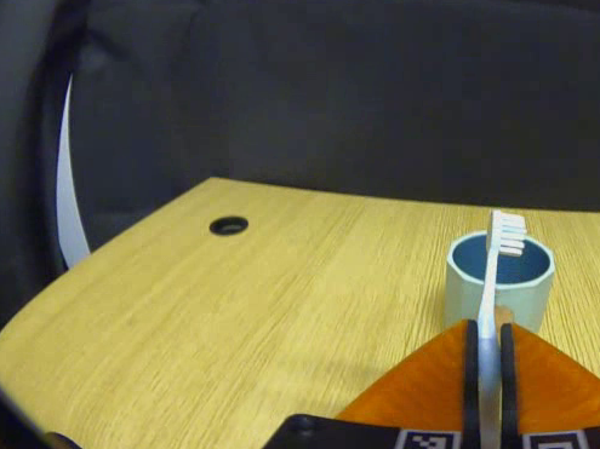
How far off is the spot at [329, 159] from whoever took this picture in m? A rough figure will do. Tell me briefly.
Looks like 0.59 metres.
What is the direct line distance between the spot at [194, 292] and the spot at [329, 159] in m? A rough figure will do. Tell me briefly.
Somewhere around 0.31 metres.
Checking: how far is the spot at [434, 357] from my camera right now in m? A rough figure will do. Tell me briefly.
About 0.11 metres.
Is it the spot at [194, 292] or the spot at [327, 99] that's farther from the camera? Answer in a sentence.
The spot at [327, 99] is further.
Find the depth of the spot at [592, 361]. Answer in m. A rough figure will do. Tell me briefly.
About 0.24 metres from the camera.
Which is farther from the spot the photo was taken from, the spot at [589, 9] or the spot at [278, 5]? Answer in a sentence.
The spot at [278, 5] is more distant.
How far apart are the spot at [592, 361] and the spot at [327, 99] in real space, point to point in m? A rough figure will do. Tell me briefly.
Somewhere around 0.49 metres.
